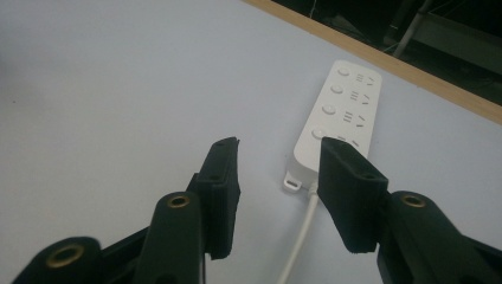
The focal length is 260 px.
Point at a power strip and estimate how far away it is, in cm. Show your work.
Position in the image: (340, 120)
Endpoints: (308, 120), (368, 147)
Size in pixels = √((368 − 308)² + (147 − 120)²) = 66 px
Actual size ≈ 6.3 cm
Distance from the camera = focal length × actual size / size in pixels = 260 × 6.3 / 66 = 24.8 cm
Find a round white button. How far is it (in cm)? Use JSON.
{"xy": [343, 72], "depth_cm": 31.7}
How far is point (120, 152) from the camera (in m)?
0.250
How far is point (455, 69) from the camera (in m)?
1.415
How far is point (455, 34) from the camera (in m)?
1.232
